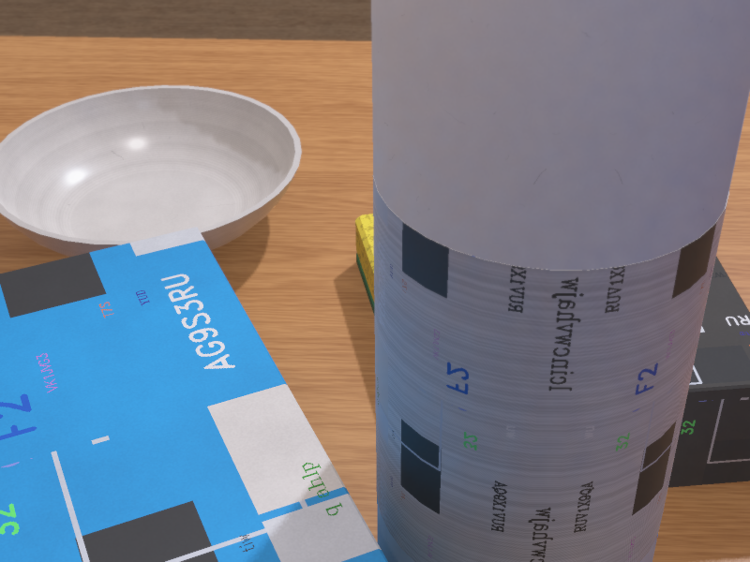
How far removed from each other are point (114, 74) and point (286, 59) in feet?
0.338

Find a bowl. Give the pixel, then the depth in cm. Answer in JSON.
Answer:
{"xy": [145, 168], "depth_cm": 57.9}

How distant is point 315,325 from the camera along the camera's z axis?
483 mm

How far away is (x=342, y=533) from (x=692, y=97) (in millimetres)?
149

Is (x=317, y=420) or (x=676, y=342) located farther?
(x=317, y=420)

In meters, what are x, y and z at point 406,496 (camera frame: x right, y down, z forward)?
(0.009, 0.061, 0.318)

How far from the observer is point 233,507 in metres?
0.315

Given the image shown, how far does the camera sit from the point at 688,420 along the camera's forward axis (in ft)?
1.265

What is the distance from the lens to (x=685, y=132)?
0.235m

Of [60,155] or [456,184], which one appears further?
[60,155]

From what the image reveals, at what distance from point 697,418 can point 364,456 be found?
120 millimetres

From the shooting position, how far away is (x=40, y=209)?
1.761ft

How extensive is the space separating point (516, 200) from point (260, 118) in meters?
0.346

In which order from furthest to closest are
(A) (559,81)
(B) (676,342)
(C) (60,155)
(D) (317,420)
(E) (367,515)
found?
(C) (60,155) → (D) (317,420) → (E) (367,515) → (B) (676,342) → (A) (559,81)

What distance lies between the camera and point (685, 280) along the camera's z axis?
0.264m

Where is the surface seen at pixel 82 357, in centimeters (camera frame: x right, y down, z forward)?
(-9.5, 2.5, 36.7)

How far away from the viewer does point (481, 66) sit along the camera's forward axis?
22.7cm

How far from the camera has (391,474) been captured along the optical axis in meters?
0.322
